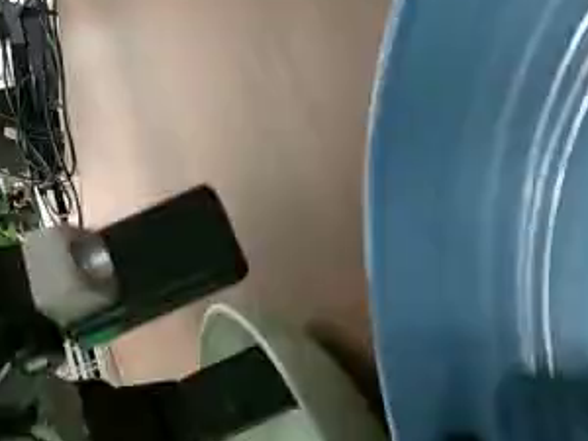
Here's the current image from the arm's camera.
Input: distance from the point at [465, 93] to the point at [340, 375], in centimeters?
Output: 9.4cm
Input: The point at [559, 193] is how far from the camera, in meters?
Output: 0.129m
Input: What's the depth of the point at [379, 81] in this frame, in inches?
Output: 4.9in
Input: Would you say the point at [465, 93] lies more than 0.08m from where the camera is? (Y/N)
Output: Y
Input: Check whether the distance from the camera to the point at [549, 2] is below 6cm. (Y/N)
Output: N
